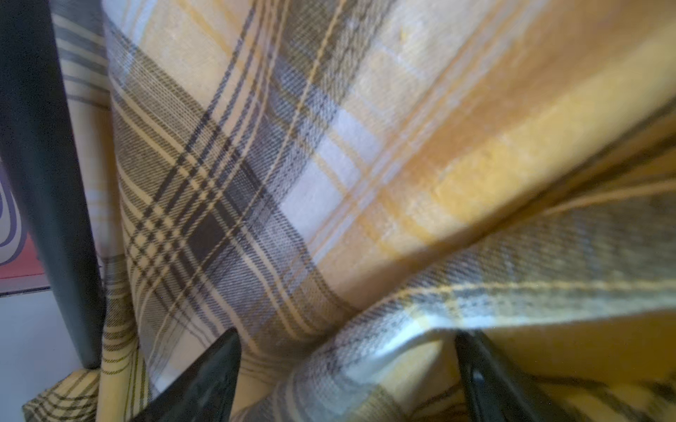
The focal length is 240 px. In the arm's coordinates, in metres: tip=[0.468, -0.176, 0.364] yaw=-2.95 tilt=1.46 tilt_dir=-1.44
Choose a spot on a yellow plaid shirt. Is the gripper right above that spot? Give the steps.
Yellow plaid shirt: at (256, 183)
Going straight down, the gripper lands at: (339, 341)
Error right in the picture: about -0.053 m
Error up in the picture: about 0.034 m
Picture right, in the arm's axes = (cos(yaw), sin(yaw)) = (cos(-2.95), sin(-2.95)) = (-0.982, -0.190)
Picture up, in the arm's axes = (-sin(yaw), cos(yaw)) = (0.190, -0.982)
Move = error right * picture right + error up * picture up = -0.053 * (-0.982, -0.190) + 0.034 * (0.190, -0.982) = (0.059, -0.023) m
Target = tip + move = (0.468, -0.176) + (0.059, -0.023) = (0.527, -0.199) m
Distance to move = sqrt(0.059^2 + (-0.023)^2) = 0.063 m
Lined up (within 0.02 m)? 0.063 >= 0.02, so no
